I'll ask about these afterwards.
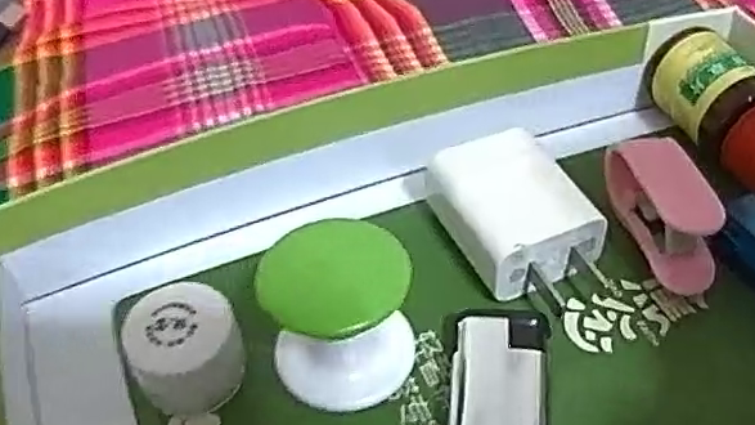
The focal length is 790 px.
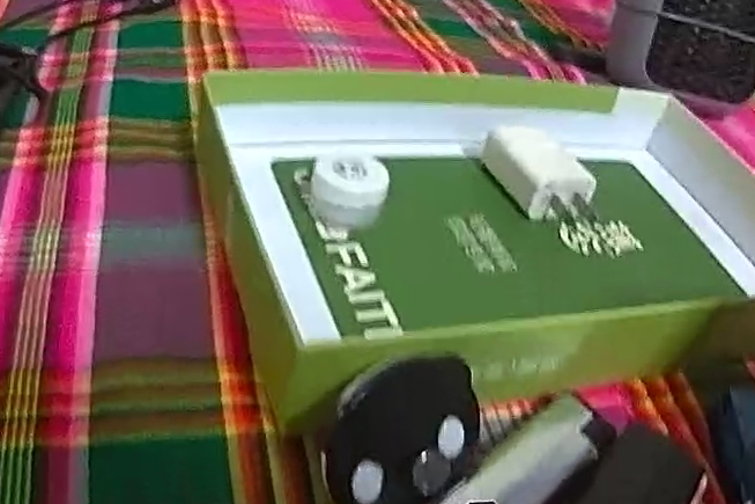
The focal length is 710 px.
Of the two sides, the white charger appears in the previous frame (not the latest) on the right.
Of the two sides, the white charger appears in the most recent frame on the right.
